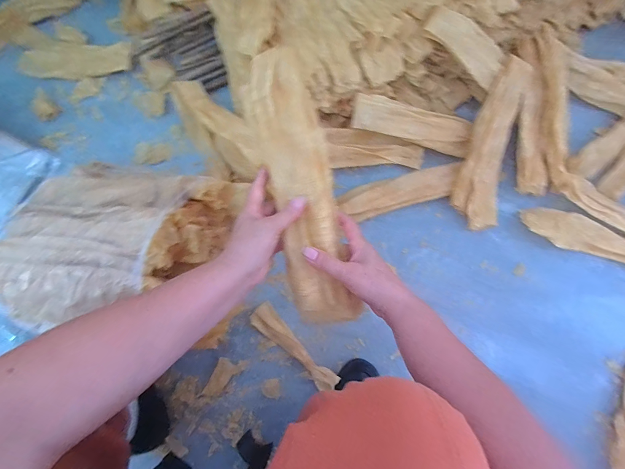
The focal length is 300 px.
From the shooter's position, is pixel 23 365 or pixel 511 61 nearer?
pixel 23 365

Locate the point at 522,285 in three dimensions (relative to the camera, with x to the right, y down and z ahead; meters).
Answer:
(0.447, 0.108, 0.633)

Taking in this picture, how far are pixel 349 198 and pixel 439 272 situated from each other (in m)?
0.25

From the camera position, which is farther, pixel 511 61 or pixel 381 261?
pixel 511 61

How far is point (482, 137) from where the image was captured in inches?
24.58

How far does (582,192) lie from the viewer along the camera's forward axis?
609mm

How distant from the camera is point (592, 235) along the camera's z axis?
629 mm

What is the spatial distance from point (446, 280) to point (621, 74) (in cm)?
60.6

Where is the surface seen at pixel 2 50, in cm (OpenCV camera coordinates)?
(-84.0, -49.9, 80.5)

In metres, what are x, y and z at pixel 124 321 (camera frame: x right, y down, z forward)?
(-0.161, 0.075, 0.254)

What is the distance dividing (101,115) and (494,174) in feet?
3.13

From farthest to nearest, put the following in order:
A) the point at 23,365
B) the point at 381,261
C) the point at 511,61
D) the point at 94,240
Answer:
1. the point at 511,61
2. the point at 94,240
3. the point at 381,261
4. the point at 23,365

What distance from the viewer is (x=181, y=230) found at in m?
0.49

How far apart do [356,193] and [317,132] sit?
11.65 inches

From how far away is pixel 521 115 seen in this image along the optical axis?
2.068ft

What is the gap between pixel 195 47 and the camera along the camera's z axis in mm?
737

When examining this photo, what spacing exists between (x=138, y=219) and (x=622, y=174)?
3.150 ft

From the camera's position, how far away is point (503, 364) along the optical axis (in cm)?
59.4

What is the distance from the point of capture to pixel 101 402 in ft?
0.78

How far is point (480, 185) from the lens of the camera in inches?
24.68

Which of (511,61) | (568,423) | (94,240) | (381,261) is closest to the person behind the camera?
(381,261)

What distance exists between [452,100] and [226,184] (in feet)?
1.81

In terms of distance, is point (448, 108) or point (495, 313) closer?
point (495, 313)
